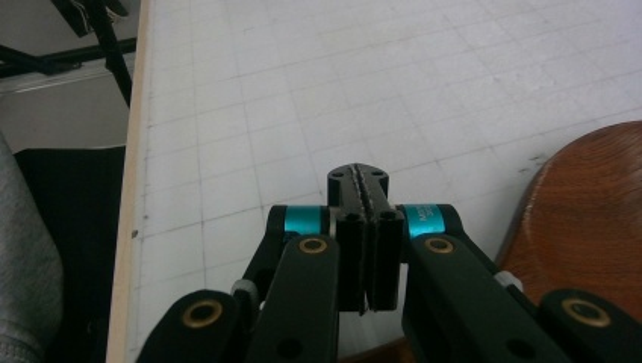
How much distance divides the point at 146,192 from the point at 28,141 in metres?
1.238

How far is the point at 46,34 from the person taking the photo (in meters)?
1.361

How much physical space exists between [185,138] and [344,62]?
0.284 feet

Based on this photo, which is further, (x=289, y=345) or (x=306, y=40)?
(x=306, y=40)

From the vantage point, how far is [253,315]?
0.062m

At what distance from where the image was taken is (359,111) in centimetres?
15.0

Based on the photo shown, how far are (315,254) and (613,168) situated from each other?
126 mm

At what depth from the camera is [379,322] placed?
3.97 inches

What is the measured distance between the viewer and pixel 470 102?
5.79 inches

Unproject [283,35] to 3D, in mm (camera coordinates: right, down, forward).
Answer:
(-21, -83, 186)

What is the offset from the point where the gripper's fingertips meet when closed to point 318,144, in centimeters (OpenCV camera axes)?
(-1.0, -2.2, 2.9)

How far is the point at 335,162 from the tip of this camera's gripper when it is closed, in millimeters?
28

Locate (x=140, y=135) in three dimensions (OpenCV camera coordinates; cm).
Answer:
(-8.5, -2.1, 15.3)

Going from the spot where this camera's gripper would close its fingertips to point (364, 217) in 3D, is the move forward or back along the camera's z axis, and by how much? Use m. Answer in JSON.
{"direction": "back", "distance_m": 0.039}

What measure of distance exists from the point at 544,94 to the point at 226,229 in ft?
0.487

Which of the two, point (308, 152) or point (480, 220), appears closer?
point (480, 220)

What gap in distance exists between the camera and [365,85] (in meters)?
0.159

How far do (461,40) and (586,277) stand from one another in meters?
0.127

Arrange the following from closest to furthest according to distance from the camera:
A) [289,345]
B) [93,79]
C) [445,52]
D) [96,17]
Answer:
[289,345] → [445,52] → [96,17] → [93,79]

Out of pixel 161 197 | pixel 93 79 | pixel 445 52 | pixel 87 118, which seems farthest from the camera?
pixel 93 79

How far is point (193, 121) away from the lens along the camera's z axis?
0.509 ft

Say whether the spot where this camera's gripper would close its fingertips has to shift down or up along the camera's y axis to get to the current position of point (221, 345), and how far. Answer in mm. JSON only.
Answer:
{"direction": "down", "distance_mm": 17}

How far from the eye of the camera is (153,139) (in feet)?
0.495

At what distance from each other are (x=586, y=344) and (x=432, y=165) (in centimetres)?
9.1

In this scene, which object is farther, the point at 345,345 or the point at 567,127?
the point at 567,127

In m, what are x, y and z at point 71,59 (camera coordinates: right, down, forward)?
(-0.926, -0.452, 1.215)

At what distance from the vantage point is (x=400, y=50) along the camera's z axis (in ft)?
0.559
